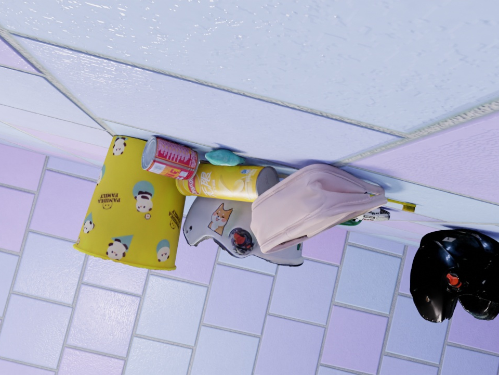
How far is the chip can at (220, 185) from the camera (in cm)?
92.6
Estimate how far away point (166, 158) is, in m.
0.87
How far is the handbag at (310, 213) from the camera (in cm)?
82.3
